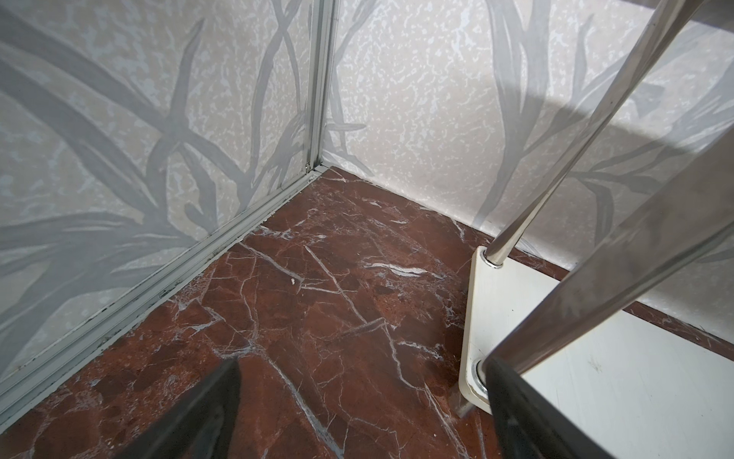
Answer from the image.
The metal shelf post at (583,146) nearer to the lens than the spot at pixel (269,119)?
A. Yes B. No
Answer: A
